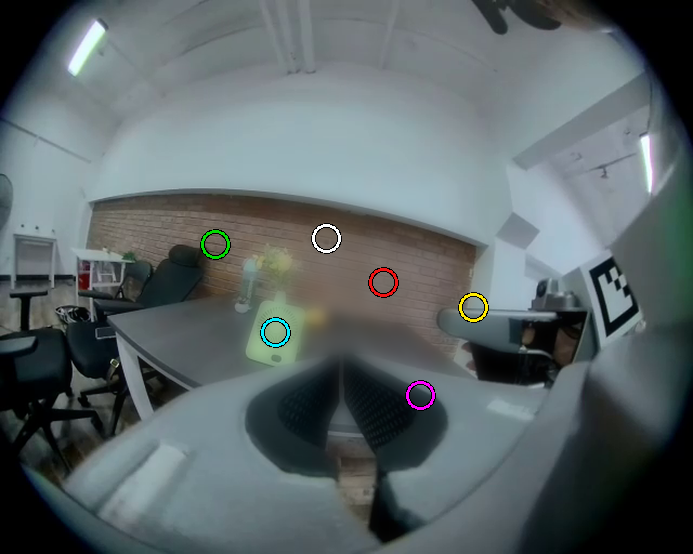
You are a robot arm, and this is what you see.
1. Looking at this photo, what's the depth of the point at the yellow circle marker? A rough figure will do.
104 cm
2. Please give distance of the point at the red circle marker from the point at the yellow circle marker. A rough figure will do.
74 cm
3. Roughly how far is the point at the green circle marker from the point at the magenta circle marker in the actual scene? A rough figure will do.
140 cm
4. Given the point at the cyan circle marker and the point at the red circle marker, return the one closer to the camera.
the point at the cyan circle marker
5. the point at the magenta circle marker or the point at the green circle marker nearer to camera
the point at the magenta circle marker
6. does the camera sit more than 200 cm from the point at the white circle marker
no
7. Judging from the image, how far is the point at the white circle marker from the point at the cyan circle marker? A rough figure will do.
76 cm
